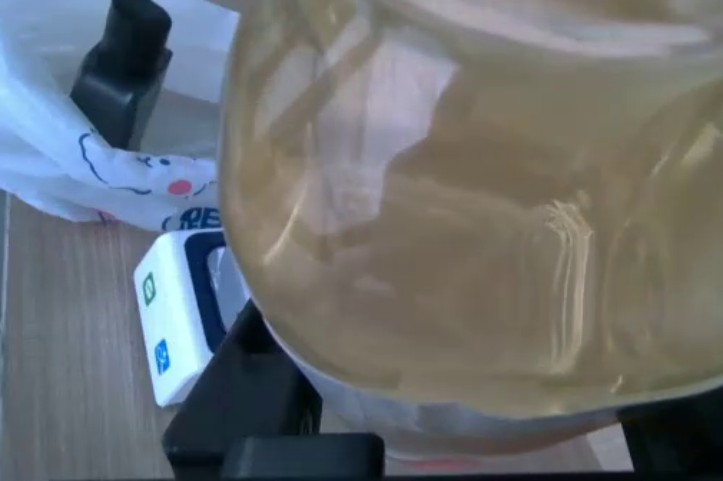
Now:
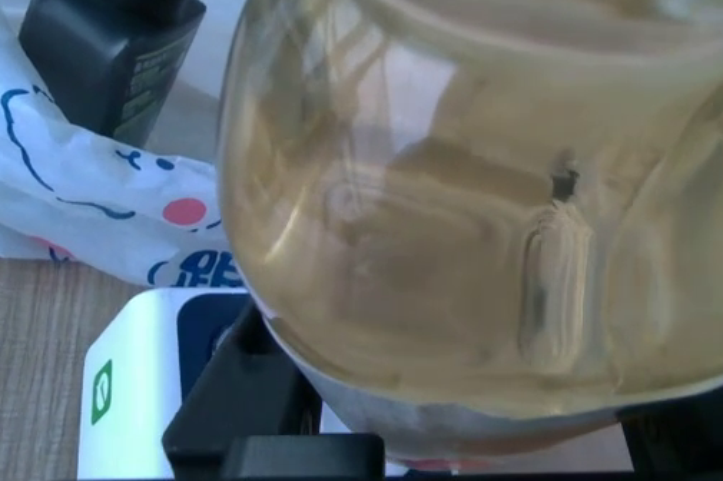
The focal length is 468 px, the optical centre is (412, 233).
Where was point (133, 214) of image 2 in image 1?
[150, 191]
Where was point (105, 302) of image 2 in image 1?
[137, 243]
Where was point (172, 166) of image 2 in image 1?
[169, 162]
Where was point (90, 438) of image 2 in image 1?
[147, 312]
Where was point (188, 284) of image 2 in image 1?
[186, 228]
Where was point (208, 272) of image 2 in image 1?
[197, 221]
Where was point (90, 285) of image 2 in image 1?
[127, 233]
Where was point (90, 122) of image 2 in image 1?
[116, 138]
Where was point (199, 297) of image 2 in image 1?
[194, 235]
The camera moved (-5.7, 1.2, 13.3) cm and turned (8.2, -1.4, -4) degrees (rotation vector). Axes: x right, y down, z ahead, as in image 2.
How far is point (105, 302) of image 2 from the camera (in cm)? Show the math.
Same point in image 1: (137, 243)
Lens distortion: small
With the camera's turn undone = (137, 243) rotated by (-8.2, 1.4, 4) degrees = (147, 291)
Disparity in x = 147 − 105 = 42 px
Pixels from centre = 147 − 412 = -265 px
Depth = (focal length × move right − pixels from centre × move ahead) ÷ disparity = (468 × (-5.7) − (-265) × 13.3) ÷ 42 = (-2667.6 − (-3524.5)) ÷ 42 = 856.9 ÷ 42 = 20.4 cm
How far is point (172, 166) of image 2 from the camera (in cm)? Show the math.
Same point in image 1: (169, 162)
Lens distortion: small
With the camera's turn undone = (169, 162) rotated by (-8.2, 1.4, 4) degrees = (190, 214)
Disparity in y = 214 − 166 = 48 px
Pixels from centre = 214 − 233 = -19 px
Depth = (focal length × move down − pixels from centre × move ahead) ÷ disparity = (468 × 1.2 − (-19) × 13.3) ÷ 48 = (561.6 − (-252.7)) ÷ 48 = 814.3 ÷ 48 = 17.0 cm
